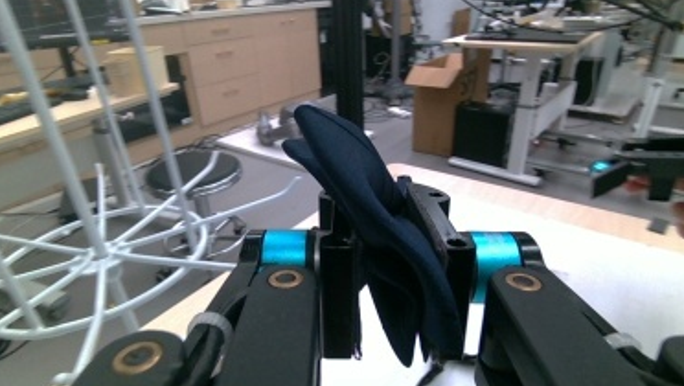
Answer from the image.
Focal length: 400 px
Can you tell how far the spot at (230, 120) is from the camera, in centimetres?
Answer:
294.8 cm.
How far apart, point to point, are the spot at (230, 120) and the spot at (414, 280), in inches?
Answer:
119.3 in.
